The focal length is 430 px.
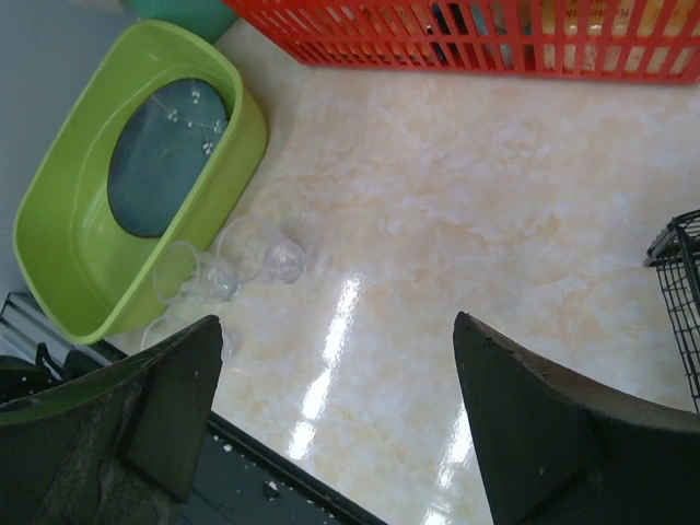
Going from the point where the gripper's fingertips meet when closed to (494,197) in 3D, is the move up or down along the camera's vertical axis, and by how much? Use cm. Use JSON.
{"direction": "up", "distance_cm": 7.9}

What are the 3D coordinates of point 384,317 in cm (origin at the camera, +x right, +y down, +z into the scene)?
(3.2, 4.7, 39.2)

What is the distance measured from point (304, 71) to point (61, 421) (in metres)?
0.49

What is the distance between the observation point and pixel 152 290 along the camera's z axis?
45.8 centimetres

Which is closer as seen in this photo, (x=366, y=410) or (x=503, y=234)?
(x=503, y=234)

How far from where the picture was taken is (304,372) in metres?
0.42

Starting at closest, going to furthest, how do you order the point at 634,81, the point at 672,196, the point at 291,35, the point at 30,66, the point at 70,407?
1. the point at 70,407
2. the point at 672,196
3. the point at 634,81
4. the point at 291,35
5. the point at 30,66

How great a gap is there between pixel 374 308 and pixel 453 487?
0.526 feet

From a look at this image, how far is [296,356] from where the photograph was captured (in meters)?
0.42

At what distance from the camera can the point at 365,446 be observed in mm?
377

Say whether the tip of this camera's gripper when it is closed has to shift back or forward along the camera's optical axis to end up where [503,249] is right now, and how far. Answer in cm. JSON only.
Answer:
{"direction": "forward", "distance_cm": 20.8}

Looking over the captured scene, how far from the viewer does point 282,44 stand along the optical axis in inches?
17.43

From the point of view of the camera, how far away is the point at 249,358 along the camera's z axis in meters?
0.45

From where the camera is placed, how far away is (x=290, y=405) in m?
0.42

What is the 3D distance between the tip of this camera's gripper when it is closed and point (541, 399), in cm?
7.8

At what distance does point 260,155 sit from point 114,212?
0.22 m

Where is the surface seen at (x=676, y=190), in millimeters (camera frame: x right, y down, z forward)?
(239, -55, 310)

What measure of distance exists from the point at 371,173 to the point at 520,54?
164 millimetres

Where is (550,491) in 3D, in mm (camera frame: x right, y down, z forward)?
(38, 43, 80)

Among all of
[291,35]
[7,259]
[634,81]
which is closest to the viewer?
[634,81]

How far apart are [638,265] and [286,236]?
31.8 cm

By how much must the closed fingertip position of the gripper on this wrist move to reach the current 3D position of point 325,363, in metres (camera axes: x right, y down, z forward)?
(-0.020, 0.073, 0.261)

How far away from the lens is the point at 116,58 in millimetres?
543

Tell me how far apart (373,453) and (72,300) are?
417 millimetres

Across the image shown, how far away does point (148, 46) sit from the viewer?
21.18 inches

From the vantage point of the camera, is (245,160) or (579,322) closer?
(579,322)

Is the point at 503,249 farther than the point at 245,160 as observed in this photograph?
No
